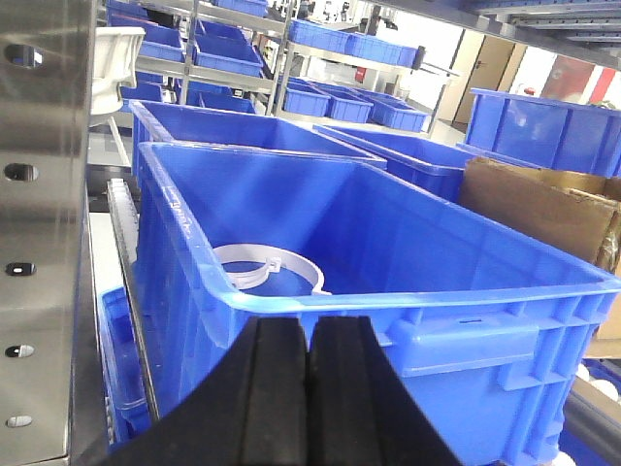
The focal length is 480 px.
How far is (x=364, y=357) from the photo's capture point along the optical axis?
9.4 cm

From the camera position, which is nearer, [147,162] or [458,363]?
[458,363]

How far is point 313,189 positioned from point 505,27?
65.3 centimetres

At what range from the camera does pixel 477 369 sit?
0.340m

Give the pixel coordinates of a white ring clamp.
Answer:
(269, 266)

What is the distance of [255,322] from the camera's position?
10.5 centimetres

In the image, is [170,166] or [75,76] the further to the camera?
[170,166]

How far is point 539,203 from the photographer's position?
0.665 metres

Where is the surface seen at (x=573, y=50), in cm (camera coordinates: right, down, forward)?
(61.9, -36.2, 109.5)

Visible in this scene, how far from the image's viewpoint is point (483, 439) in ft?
1.245

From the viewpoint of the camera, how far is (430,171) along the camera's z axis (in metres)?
0.830

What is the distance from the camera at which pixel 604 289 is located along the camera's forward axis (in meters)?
0.352

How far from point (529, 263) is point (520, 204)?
0.288 m

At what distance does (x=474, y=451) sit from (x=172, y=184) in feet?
1.087

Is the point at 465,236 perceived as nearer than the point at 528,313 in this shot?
No

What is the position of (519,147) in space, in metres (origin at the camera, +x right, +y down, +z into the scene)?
(0.505, -0.148, 1.112)

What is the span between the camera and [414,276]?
0.571 m

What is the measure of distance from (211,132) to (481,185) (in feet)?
1.817
